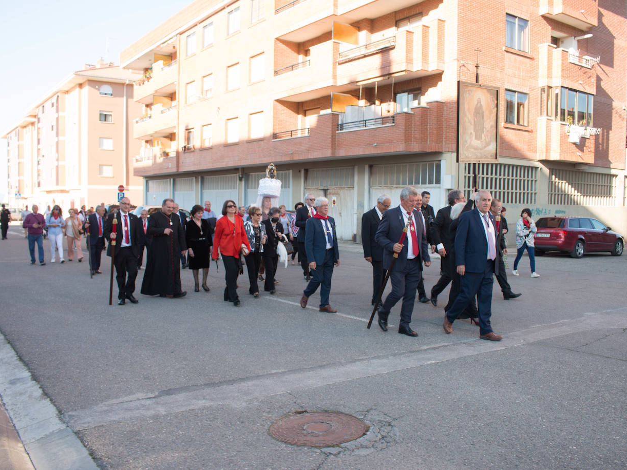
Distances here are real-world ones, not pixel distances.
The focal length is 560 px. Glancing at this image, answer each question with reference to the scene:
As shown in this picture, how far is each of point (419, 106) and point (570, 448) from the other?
18.3 meters

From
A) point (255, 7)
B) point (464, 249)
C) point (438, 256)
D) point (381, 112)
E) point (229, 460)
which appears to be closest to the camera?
point (229, 460)

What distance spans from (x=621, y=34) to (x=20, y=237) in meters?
34.8

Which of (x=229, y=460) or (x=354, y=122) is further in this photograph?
(x=354, y=122)

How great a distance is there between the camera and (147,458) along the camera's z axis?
12.1 feet

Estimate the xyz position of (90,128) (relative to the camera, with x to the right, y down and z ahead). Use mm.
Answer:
(-21562, -10289, 54740)

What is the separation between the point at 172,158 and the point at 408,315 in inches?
1281

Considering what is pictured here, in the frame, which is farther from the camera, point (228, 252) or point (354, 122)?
point (354, 122)

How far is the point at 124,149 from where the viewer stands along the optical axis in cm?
5618

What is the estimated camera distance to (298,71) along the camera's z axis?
26290mm

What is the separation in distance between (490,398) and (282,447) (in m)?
2.00

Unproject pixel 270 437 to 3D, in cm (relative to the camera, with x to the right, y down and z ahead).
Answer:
(-30, 145, 402)

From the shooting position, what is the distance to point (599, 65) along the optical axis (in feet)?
87.8

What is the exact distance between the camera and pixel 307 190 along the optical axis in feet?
92.1

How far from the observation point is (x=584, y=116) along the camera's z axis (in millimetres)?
25296

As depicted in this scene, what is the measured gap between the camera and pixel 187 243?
11.4 meters

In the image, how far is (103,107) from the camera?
55.6 metres

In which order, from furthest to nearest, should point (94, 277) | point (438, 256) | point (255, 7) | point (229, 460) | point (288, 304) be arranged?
1. point (255, 7)
2. point (438, 256)
3. point (94, 277)
4. point (288, 304)
5. point (229, 460)

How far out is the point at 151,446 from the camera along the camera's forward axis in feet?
12.7

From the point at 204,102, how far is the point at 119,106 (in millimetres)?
25998

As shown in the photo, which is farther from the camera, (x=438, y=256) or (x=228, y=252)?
(x=438, y=256)

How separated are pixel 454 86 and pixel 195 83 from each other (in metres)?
20.0

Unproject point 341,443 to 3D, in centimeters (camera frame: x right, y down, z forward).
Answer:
(20, 146, 392)
